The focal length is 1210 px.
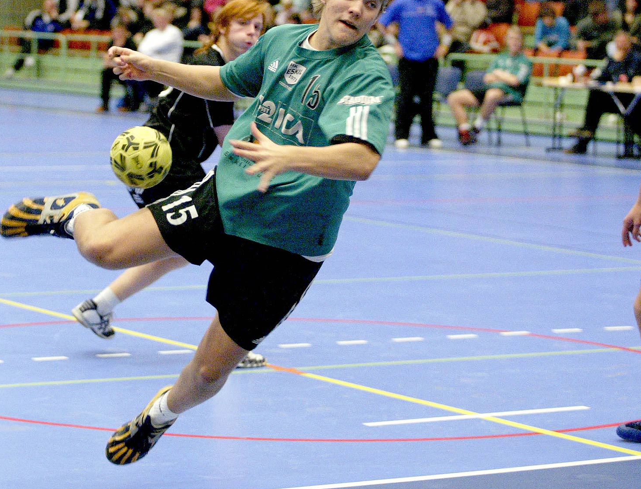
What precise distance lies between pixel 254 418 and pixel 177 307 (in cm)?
234

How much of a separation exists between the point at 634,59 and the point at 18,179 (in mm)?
8006

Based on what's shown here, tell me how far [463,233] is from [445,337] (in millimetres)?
3796

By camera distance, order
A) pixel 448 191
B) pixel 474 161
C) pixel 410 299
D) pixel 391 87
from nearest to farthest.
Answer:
pixel 391 87 → pixel 410 299 → pixel 448 191 → pixel 474 161

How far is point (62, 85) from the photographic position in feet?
90.9

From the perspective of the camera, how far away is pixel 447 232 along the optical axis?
10.5 metres

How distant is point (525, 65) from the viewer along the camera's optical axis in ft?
56.7

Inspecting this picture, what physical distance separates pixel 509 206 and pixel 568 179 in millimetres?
2513

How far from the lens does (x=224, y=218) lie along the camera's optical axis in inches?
160

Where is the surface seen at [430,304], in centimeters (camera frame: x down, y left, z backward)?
(38, -69, -759)

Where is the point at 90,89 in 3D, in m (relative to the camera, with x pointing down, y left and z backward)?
(-3.41, 5.05, -26.61)

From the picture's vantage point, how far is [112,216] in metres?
4.41

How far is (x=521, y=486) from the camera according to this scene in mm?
4267

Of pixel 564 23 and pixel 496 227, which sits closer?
pixel 496 227

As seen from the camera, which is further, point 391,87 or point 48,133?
point 48,133

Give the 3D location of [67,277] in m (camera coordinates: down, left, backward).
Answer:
(0.22, 1.70, -8.17)

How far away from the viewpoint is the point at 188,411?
526 cm

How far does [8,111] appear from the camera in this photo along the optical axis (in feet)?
72.5

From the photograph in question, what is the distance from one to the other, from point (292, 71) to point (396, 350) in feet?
8.72

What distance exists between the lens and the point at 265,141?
11.7 ft

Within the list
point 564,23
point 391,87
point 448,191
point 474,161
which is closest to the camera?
point 391,87

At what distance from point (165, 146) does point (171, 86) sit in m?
0.39

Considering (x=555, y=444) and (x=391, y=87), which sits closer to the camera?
(x=391, y=87)
